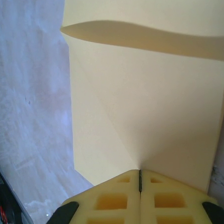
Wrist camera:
Which way should you move, and how far in each direction, so you point directly at the paper located at (150, 104)? [cm] A rough figure will do. Count right and up as positive.
(+0, +4)
